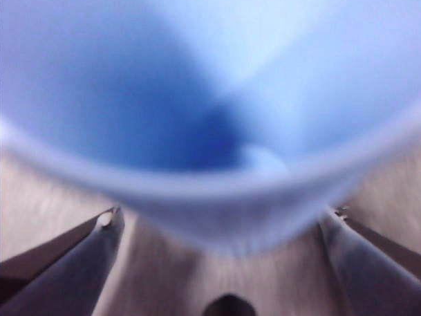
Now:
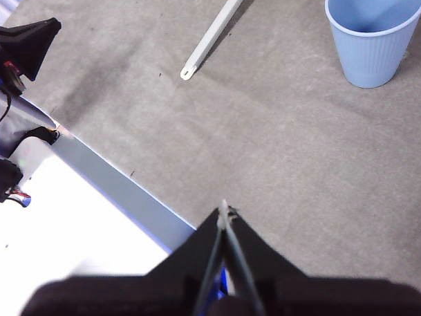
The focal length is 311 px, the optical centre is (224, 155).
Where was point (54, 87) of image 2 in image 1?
out of view
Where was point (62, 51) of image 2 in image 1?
out of view
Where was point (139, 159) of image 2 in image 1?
out of view
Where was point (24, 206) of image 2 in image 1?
out of view
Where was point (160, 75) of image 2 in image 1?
out of view
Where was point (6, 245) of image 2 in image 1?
out of view
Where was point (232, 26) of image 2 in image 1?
out of view
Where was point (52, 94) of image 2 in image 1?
out of view
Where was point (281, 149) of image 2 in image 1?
out of view
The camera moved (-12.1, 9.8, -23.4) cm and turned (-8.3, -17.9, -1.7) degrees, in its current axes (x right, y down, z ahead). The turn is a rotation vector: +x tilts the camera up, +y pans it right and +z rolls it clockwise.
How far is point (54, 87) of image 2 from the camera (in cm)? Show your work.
Match in image 1: out of view, so can't triangulate
Depth ≈ 55.2 cm
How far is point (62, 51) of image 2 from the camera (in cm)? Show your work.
Match in image 1: out of view, so can't triangulate
Depth ≈ 58.0 cm
